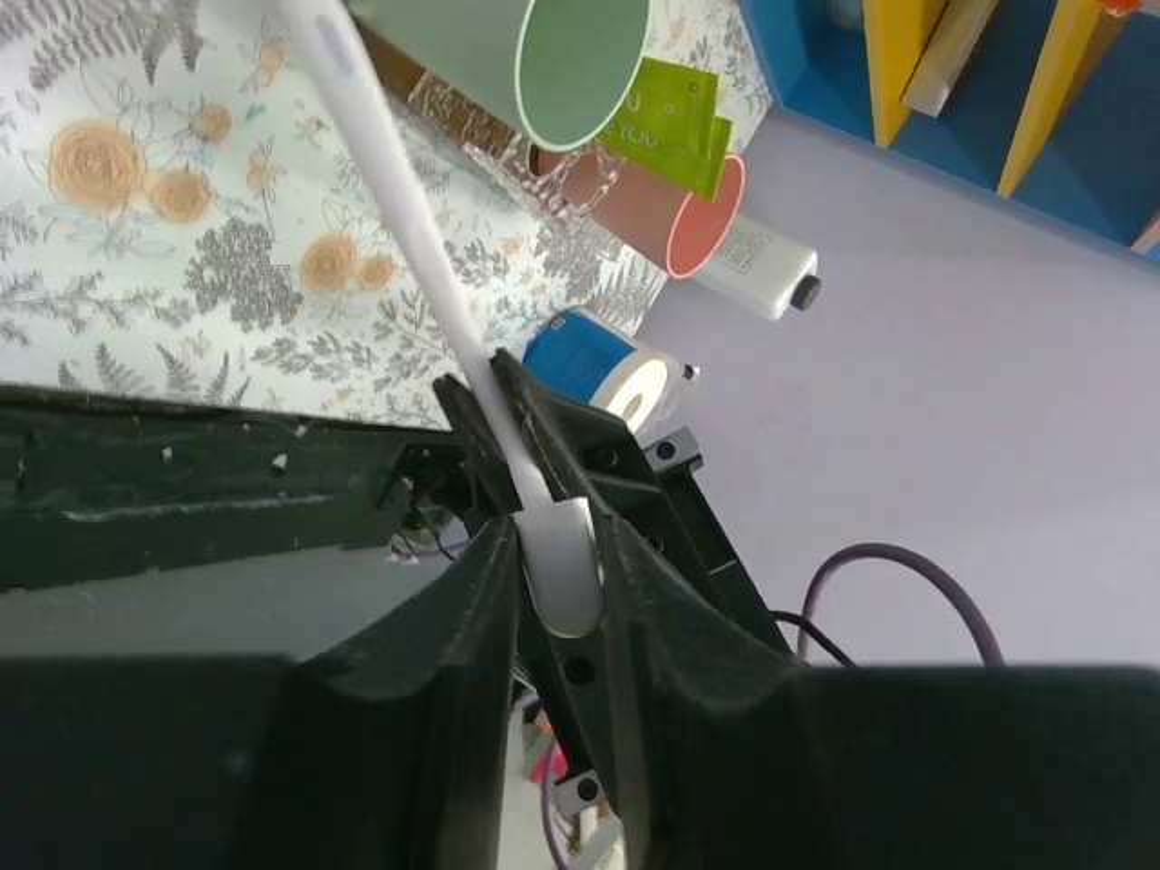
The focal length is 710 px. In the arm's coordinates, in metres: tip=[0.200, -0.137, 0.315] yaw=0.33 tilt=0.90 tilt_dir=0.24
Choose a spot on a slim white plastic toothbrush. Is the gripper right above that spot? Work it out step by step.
Slim white plastic toothbrush: at (557, 544)
Where the gripper would land: (500, 485)
Offset right in the image: about -0.006 m (measured parallel to the ground, though from here the point appears right of the landing spot)
Offset up in the image: about 0.006 m (measured parallel to the ground, though from here the point appears below the landing spot)
Image right, in the arm's axes = (cos(yaw), sin(yaw)) = (cos(0.33), sin(0.33)) = (0.946, 0.324)
Image up, in the arm's axes = (-sin(yaw), cos(yaw)) = (-0.324, 0.946)
Move = offset right * image right + offset up * image up = -0.006 * (0.946, 0.324) + 0.006 * (-0.324, 0.946) = (-0.008, 0.004) m
Target = tip + move = (0.200, -0.137) + (-0.008, 0.004) = (0.192, -0.133) m
Length of the move = sqrt((-0.008)^2 + 0.004^2) = 0.009 m
Lined up (within 0.02 m)? 0.009 < 0.02, so yes
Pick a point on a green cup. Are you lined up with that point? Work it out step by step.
Green cup: at (550, 64)
Where the gripper would land: (500, 485)
Offset right in the image: about 0.202 m
Offset up in the image: about -0.036 m (measured parallel to the ground, though from here the point appears above the landing spot)
Image right, in the arm's axes = (cos(yaw), sin(yaw)) = (cos(0.33), sin(0.33)) = (0.946, 0.324)
Image up, in the arm's axes = (-sin(yaw), cos(yaw)) = (-0.324, 0.946)
Move = offset right * image right + offset up * image up = 0.202 * (0.946, 0.324) + (-0.036) * (-0.324, 0.946) = (0.203, 0.031) m
Target = tip + move = (0.200, -0.137) + (0.203, 0.031) = (0.403, -0.106) m
Length of the move = sqrt(0.203^2 + 0.031^2) = 0.205 m
Lined up (within 0.02 m)? 0.205 >= 0.02, so no
